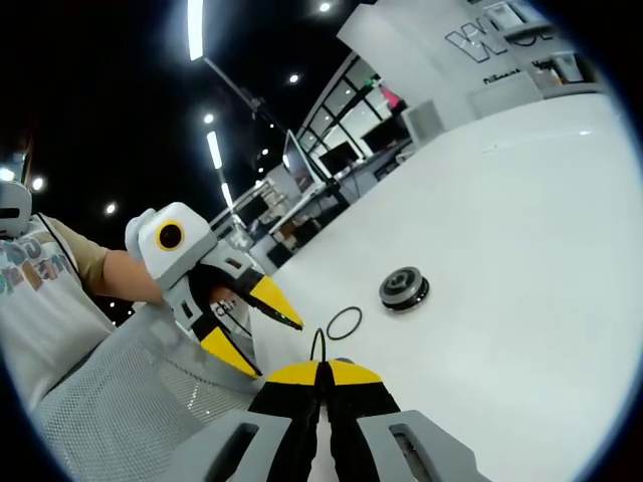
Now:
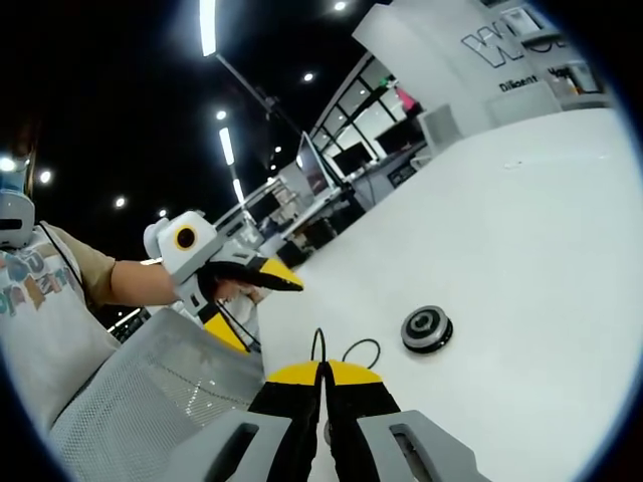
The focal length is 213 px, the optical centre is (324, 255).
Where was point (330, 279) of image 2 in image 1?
[316, 265]
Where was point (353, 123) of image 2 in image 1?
[339, 123]
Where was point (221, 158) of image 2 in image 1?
[209, 162]
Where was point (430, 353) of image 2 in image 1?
[406, 310]
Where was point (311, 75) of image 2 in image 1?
[297, 77]
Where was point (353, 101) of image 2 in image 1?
[338, 102]
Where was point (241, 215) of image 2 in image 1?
[230, 219]
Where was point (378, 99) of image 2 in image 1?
[363, 99]
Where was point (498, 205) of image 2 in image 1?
[473, 183]
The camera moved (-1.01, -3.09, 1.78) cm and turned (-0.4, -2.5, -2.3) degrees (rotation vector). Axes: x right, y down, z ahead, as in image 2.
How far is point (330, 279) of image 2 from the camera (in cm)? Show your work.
In image 1: (316, 265)
Lens distortion: small
Without the rotation = (316, 265) rotated by (0.4, 2.5, 2.3) degrees = (325, 263)
Parallax in y = 263 - 279 = -16 px
Pixels from centre = 263 - 255 = 8 px
Depth = (focal length * move down - pixels from centre * move ahead) / parallax = (213 * (-3.09) - 8 * 1.78) / (-16) = (-658.17 - 14.24) / (-16) = -672.41 / (-16) = 42.0 cm
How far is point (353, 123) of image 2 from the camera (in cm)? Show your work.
In image 1: (339, 123)
Lens distortion: too large to triangulate
Estimated depth: about 345.6 cm
